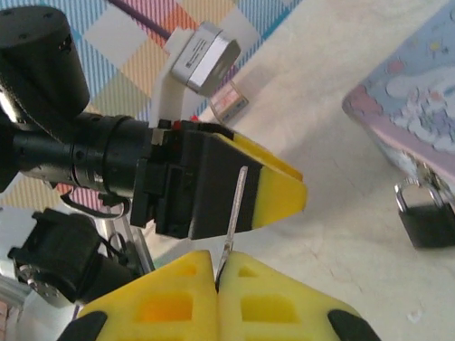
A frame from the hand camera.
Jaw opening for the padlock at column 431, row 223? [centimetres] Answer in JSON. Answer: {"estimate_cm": 3.2}
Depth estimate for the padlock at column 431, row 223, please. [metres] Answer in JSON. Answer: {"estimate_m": 0.229}
